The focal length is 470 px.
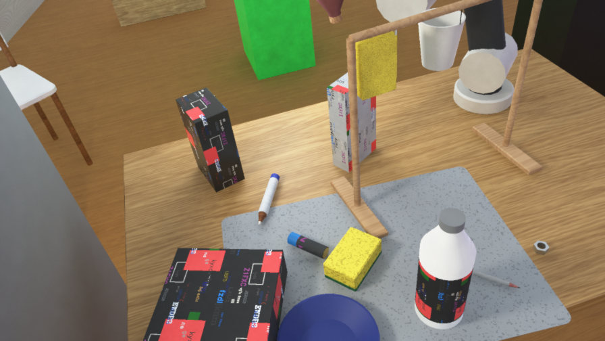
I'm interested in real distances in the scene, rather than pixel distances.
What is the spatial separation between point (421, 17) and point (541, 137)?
0.45 m

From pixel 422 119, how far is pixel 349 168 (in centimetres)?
22.8

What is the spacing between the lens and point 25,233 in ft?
2.63

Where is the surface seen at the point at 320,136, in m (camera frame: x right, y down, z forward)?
(0.039, -0.074, 1.026)

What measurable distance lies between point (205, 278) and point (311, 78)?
2.28 metres

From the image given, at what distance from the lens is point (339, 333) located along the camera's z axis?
2.211 ft

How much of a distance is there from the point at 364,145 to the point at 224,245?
0.33 meters

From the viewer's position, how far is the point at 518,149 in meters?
0.91

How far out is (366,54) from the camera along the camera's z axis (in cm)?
66.1

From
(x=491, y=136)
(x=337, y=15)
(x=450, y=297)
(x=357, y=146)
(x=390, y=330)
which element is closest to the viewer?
(x=450, y=297)

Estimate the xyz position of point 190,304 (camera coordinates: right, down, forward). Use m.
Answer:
(-0.159, 0.189, 0.672)

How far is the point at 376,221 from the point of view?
81.2cm

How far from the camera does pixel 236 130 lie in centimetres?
107.3

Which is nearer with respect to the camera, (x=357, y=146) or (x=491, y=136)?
(x=357, y=146)

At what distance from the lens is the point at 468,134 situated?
3.209ft

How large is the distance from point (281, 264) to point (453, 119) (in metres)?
0.53

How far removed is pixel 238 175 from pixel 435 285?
1.513 feet

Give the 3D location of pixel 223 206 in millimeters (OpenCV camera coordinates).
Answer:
(-150, 68, 896)

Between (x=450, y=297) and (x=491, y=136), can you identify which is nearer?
(x=450, y=297)

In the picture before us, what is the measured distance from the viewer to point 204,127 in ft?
2.73

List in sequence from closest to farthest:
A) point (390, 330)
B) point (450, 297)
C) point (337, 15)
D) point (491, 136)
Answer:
point (450, 297), point (390, 330), point (491, 136), point (337, 15)

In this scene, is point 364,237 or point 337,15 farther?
point 337,15

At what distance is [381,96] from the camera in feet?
3.66
